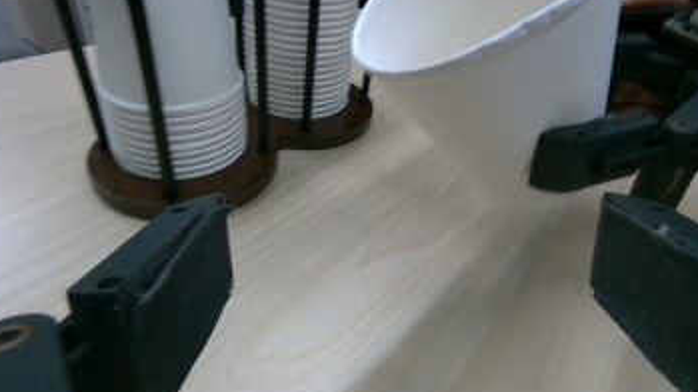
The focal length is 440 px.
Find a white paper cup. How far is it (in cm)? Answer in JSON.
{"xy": [485, 45], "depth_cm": 10.6}
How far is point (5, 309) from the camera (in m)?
0.177
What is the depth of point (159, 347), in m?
0.066
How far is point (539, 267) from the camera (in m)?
0.243
